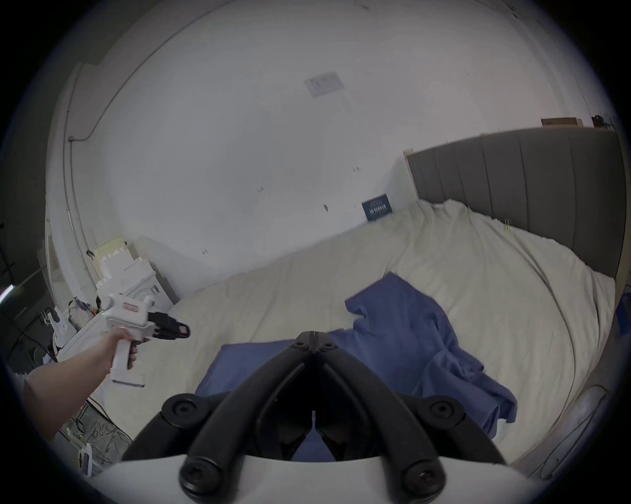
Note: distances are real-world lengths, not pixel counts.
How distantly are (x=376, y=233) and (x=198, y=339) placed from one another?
2.934 feet

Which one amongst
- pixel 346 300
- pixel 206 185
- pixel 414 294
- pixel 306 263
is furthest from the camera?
pixel 206 185

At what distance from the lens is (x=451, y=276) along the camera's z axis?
36.7 centimetres

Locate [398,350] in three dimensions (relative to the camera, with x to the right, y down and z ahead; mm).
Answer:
(145, 173, 279)

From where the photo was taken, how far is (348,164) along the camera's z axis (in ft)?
3.485

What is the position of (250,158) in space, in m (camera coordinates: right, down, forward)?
(-0.420, -0.604, 1.059)

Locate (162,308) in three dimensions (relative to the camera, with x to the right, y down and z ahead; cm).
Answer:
(-131.1, 48.0, 119.7)

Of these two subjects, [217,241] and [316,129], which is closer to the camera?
[316,129]

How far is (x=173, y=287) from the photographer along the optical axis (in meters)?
1.424

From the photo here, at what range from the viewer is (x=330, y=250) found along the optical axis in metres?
0.889

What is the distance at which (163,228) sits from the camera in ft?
4.045

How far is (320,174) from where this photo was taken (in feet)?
3.573

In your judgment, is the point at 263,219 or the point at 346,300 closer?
the point at 346,300

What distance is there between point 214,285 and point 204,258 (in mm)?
260

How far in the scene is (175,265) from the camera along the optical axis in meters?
1.344

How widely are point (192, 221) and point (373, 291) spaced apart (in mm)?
1369

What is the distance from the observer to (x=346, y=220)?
1178mm

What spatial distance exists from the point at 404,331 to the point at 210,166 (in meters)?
1.395

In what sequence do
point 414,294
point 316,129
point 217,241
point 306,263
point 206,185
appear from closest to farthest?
point 414,294 → point 306,263 → point 316,129 → point 206,185 → point 217,241

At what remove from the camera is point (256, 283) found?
907 mm

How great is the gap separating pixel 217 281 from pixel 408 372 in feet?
4.847

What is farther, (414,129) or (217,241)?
(217,241)

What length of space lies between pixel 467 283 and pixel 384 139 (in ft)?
3.403
